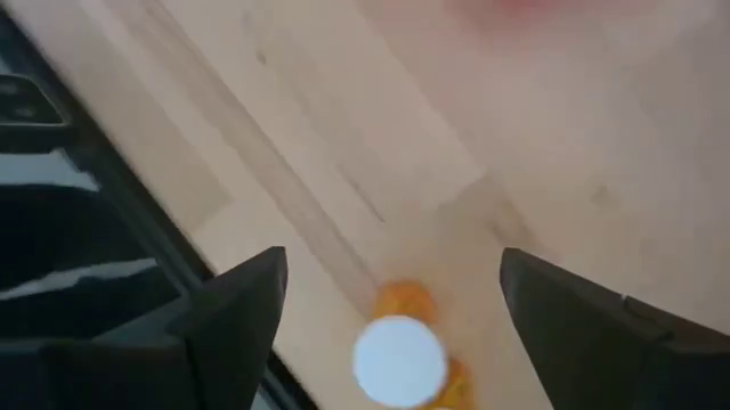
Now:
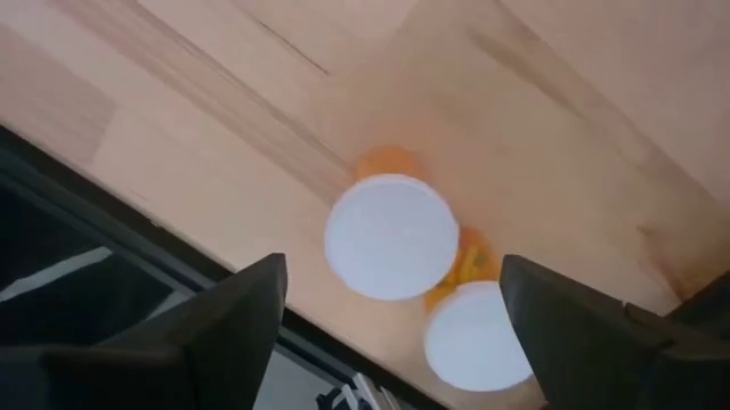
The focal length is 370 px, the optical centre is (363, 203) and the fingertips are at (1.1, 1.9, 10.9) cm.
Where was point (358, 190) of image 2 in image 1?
[381, 324]
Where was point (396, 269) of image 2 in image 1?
[398, 383]
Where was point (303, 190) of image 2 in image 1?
[341, 296]
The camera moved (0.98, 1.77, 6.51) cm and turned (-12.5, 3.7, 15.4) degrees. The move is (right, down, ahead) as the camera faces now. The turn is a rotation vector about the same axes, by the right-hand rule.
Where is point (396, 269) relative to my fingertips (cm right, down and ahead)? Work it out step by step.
In image 1: (398, 383)
Lens distortion: small
With the camera's turn undone = (398, 383) rotated by (12.5, -3.7, -15.4) degrees = (405, 280)
Shift in y = 280 − 269 = 11 px
Pixels from centre = 280 − 203 = 77 px
Depth = (focal length × move down − pixels from centre × move ahead) / shift = (370 × 1.77 − 77 × 6.51) / 11 = (654.9 − 501.27) / 11 = 153.63 / 11 = 14.0 cm
Right of the camera = (x − centre x) × depth / focal length = (396 − 363) × 14.0 / 370 = 1.2 cm
Down from the camera = (y − centre y) × depth / focal length = (269 − 203) × 14.0 / 370 = 2.5 cm
Offset = (right, down, depth) − fingertips = (1.2, 2.5, 14.0) − (1.1, 1.9, 10.9) = (0.1, 0.6, 3.1) cm
Would closing now pinch that exact spot? no
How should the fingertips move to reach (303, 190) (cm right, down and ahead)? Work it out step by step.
In image 1: (341, 296)
Lens distortion: small
With the camera's turn undone = (341, 296) rotated by (12.5, -3.7, -15.4) degrees = (332, 220)
Shift in y = 220 − 190 = 30 px
Pixels from centre = 220 − 203 = 17 px
Depth = (focal length × move down − pixels from centre × move ahead) / shift = (370 × 1.77 − 17 × 6.51) / 30 = (654.9 − 110.67) / 30 = 544.23 / 30 = 18.1 cm
Right of the camera = (x − centre x) × depth / focal length = (303 − 363) × 18.1 / 370 = -2.9 cm
Down from the camera = (y − centre y) × depth / focal length = (190 − 203) × 18.1 / 370 = -0.6 cm
Offset = (right, down, depth) − fingertips = (-2.9, -0.6, 18.1) − (1.1, 1.9, 10.9) = (-4.0, -2.5, 7.2) cm
Would closing now pinch that exact spot? no
